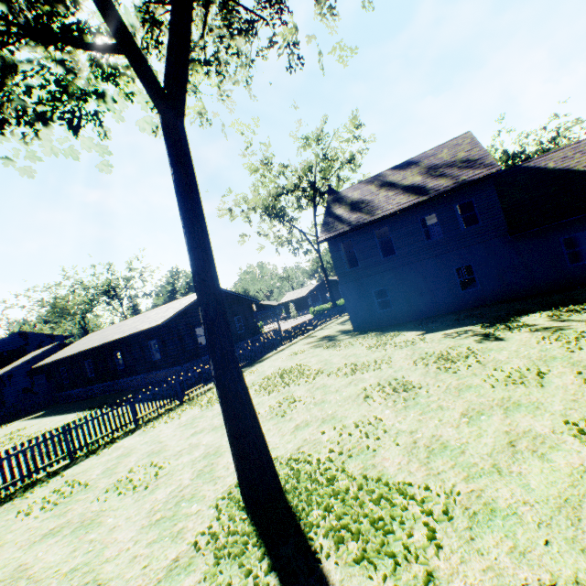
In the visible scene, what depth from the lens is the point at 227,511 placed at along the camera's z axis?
508 centimetres

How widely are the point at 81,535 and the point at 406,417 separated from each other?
6.97 m

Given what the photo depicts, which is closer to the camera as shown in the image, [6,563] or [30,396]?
[6,563]

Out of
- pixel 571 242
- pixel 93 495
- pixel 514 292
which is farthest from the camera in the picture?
pixel 571 242

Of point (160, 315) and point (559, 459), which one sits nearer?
point (559, 459)

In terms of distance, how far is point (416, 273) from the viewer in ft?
60.5

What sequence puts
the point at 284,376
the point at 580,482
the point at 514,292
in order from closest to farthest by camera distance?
1. the point at 580,482
2. the point at 284,376
3. the point at 514,292

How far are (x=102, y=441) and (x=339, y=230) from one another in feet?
57.0

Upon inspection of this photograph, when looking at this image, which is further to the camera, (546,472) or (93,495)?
(93,495)

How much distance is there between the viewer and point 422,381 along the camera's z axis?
8.34 meters

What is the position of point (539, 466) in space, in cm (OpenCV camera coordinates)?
(344, 242, 408)

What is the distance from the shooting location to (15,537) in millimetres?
6340

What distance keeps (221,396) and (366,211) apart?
18.2 m

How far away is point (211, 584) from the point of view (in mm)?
3734

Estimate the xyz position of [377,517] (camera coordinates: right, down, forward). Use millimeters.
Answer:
(1162, 3084, 4020)

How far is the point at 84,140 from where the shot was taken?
32.8ft

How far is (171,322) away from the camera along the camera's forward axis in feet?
72.6

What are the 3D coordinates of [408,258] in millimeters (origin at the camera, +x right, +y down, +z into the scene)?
(7338, -2175, 18562)

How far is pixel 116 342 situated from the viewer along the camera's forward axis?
25.5m

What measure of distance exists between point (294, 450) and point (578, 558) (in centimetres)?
469

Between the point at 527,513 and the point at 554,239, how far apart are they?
16.9 metres

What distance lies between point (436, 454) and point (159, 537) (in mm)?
4873

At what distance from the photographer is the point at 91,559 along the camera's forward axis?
4879 millimetres
